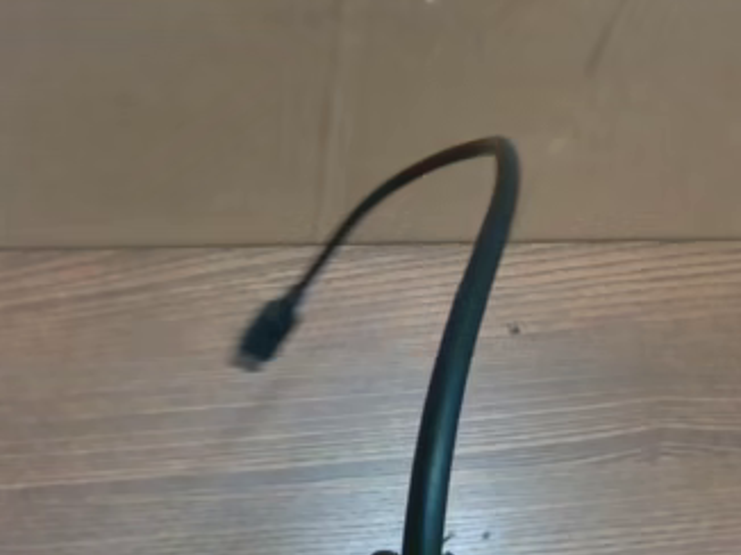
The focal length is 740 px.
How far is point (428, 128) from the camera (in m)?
0.445
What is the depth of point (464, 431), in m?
0.505
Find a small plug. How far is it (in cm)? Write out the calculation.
Location: (273, 321)
Edges: (244, 367), (292, 295)
Size in the image = √((292 − 244)² + (367 − 295)²) = 87 px
Actual size ≈ 6.1 cm
Depth = focal length × actual size ÷ size in the image = 740 × 6.1 ÷ 87 = 51.9 cm
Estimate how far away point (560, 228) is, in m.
0.565
